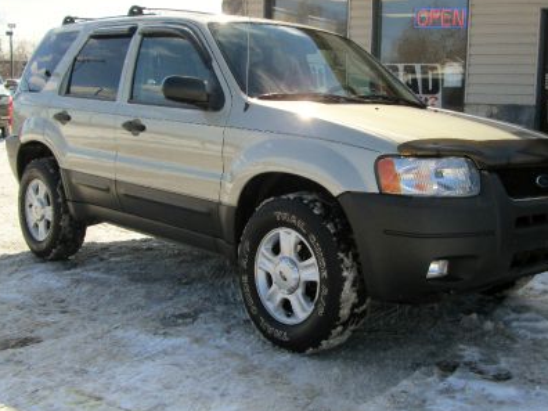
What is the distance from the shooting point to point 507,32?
8.84 meters

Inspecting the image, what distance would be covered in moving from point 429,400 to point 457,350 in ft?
2.19

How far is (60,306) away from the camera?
4643mm

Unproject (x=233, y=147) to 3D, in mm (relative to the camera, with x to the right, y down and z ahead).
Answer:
(-228, -328, 4073)

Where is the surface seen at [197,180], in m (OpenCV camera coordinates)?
(-0.45, -0.15, 4.33)

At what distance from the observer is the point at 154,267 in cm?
559

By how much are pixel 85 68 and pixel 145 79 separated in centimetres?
86

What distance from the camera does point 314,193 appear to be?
377 centimetres

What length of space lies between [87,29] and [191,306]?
2.38 metres

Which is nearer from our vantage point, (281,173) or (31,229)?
(281,173)

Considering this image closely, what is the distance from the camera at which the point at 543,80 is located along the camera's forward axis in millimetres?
8755

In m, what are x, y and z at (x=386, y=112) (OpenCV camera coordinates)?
(0.64, -0.53, 4.07)

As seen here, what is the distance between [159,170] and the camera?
4593 mm

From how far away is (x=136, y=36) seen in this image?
197 inches

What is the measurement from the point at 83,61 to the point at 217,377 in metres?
2.99

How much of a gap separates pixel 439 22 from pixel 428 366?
667 cm

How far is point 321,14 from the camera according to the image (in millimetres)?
10120

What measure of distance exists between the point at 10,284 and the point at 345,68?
276cm

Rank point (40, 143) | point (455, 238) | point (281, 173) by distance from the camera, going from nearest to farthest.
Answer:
point (455, 238) < point (281, 173) < point (40, 143)

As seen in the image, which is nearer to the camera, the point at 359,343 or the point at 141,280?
the point at 359,343

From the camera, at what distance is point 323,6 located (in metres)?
10.1

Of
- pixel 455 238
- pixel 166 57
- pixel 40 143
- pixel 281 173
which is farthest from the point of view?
pixel 40 143
